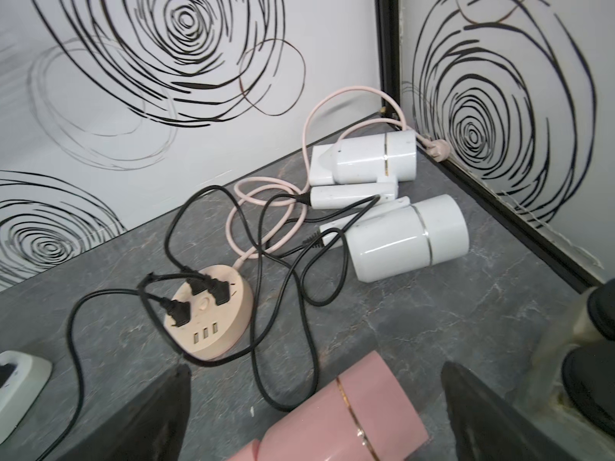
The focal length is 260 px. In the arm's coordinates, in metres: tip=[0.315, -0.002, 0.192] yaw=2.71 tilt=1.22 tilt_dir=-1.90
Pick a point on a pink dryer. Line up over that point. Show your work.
Pink dryer: pixel (347, 415)
Going straight down, the gripper lands at: (360, 426)
Error right in the picture ≈ -0.009 m
Error up in the picture ≈ 0.006 m
Picture right, in the arm's axes = (cos(yaw), sin(yaw)) = (cos(2.71), sin(2.71)) = (-0.908, 0.418)
Picture up, in the arm's axes = (-sin(yaw), cos(yaw)) = (-0.418, -0.908)
Move = error right × picture right + error up × picture up = -0.009 × (-0.908, 0.418) + 0.006 × (-0.418, -0.908) = (0.006, -0.009) m
Goal = tip + move = (0.315, -0.002) + (0.006, -0.009) = (0.321, -0.011) m
Length of the move = √(0.006² + (-0.009)²) = 0.011 m
Lined up to begin with (within 0.02 m)? 0.011 < 0.02, so yes
